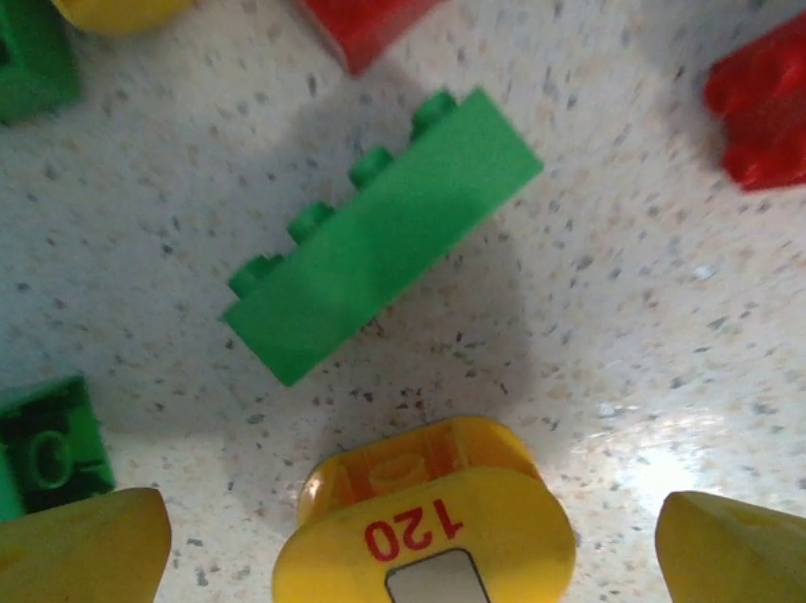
### does the tool need to go right to center on the long red lego at (772, 91)
Yes.

### If the end effector travels 70 millimetres straight along where it's pointed, does it stop short of the long red lego at (772, 91)?
No.

### find the forward offset of the yellow lego at (431, 543) from the fingertips along the gripper's pointing direction
6 millimetres.

### wrist camera: gripper needs up or down to point at the long red lego at (772, 91)?
Up.

### How much do the fingers need to go left or right to get in line with the yellow lego at (431, 543)?
Right by 4 millimetres.

### Vertically, in the gripper's view, how far is the yellow lego at (431, 543) from the jaws' center line?
Down by 14 millimetres.

